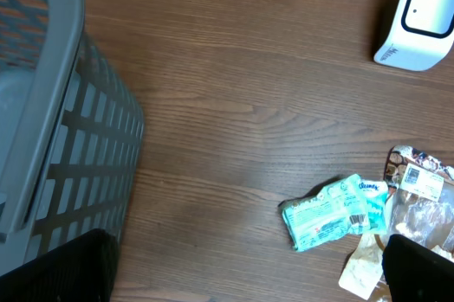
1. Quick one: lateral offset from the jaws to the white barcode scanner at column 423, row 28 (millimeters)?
Roughly 237 mm to the right for the white barcode scanner at column 423, row 28.
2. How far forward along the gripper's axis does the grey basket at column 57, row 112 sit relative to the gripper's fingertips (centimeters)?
I'd say 7.3 cm.
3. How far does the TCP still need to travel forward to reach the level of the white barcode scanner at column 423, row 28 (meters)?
The white barcode scanner at column 423, row 28 is 0.340 m ahead.
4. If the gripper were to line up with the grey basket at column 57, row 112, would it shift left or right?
Hmm, left.
